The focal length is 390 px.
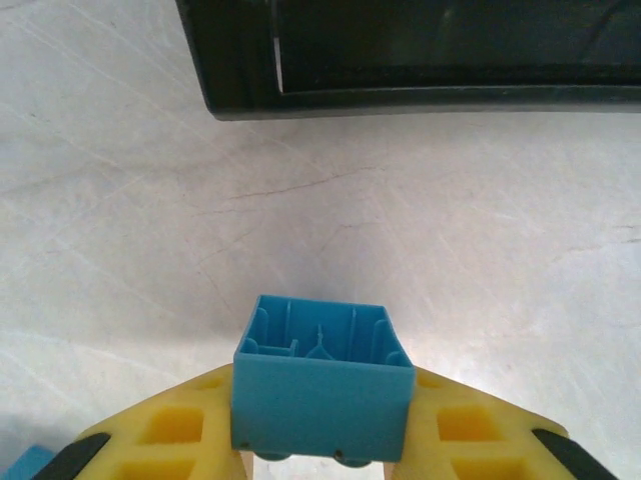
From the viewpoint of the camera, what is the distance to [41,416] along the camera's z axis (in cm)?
11.8

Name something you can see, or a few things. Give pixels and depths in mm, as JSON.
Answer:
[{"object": "bin", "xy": [240, 90], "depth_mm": 75}, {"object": "blue brick", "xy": [323, 385], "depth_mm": 68}]

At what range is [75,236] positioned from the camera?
11.1 centimetres

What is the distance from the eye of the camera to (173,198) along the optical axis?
111 mm

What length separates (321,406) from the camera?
69 mm

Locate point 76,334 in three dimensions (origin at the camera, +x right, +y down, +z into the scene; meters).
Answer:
(-0.070, 0.028, 0.115)

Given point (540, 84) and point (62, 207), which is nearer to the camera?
point (540, 84)

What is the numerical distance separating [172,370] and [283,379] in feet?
0.211

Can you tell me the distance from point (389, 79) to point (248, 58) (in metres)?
0.027

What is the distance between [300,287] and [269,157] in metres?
0.039

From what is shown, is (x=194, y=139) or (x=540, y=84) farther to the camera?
(x=194, y=139)

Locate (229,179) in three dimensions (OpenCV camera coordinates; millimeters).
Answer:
(-24, -17, 111)

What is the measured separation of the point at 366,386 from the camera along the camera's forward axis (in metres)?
0.068

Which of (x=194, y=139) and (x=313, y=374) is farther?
(x=194, y=139)

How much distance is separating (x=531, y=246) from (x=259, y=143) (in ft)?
0.282

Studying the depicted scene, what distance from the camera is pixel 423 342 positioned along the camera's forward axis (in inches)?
4.74

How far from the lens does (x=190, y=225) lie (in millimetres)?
112

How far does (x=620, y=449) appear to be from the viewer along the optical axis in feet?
0.422
